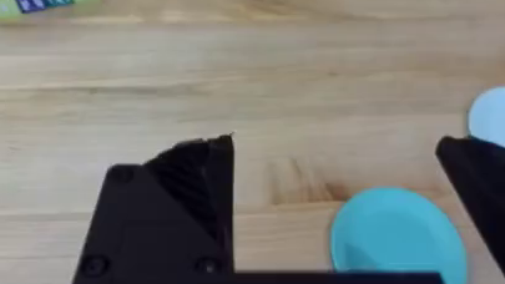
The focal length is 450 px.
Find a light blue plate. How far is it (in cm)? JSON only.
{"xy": [393, 233], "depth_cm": 39.8}
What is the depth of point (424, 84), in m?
0.490
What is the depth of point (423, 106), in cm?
47.4
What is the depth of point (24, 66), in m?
0.492
